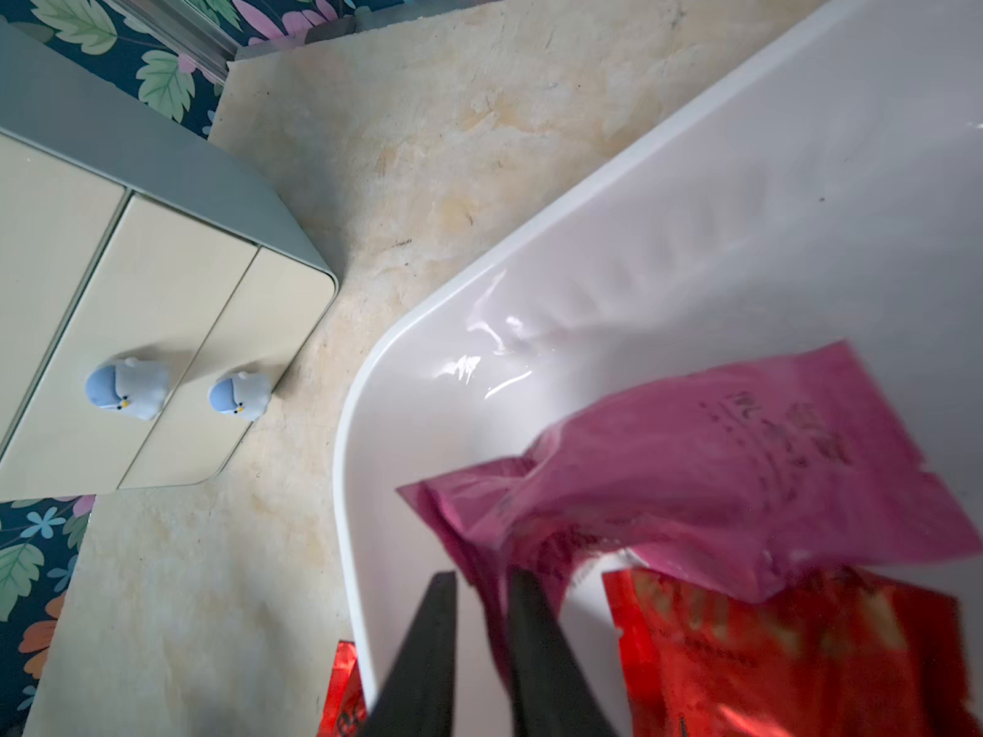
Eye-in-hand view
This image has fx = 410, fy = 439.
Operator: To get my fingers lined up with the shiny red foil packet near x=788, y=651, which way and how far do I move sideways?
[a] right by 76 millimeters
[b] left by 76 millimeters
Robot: a
